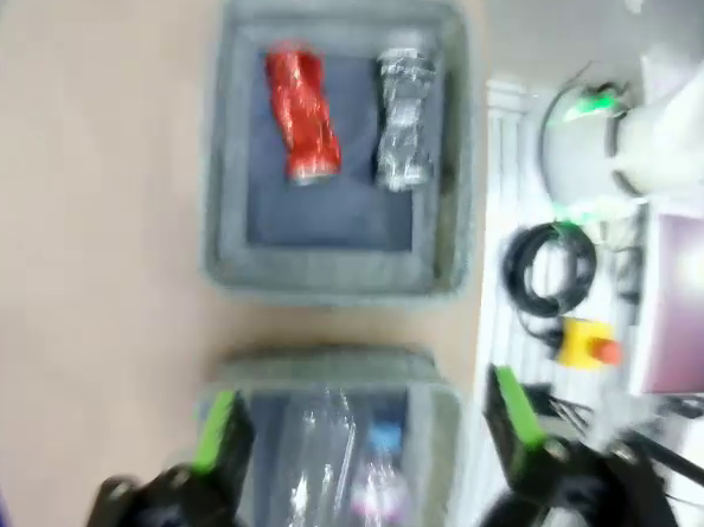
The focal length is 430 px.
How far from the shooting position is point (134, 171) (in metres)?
0.374

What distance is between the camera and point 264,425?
40.6 cm

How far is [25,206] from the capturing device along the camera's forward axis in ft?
1.151

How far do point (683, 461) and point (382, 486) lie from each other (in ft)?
1.406

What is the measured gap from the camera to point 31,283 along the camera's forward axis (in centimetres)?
35.6

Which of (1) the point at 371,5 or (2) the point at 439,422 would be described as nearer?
(1) the point at 371,5

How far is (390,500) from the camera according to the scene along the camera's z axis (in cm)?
38.3

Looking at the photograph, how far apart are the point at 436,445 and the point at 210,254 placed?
279 millimetres

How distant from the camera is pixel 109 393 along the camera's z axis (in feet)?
1.244

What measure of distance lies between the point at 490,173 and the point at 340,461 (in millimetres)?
429

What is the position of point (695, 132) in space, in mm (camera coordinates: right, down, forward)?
(345, -135, 319)

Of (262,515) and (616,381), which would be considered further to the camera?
(616,381)

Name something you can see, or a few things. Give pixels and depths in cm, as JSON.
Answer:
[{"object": "basket", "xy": [337, 275], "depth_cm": 40.0}, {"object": "silver can", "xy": [403, 120], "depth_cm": 36.9}, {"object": "red can", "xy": [301, 113], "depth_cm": 35.3}]

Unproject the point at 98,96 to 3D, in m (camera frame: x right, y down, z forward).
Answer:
(-0.255, -0.171, 0.361)

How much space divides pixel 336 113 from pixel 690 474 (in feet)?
2.072

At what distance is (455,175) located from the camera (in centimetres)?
36.6

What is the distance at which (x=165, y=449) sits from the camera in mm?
394
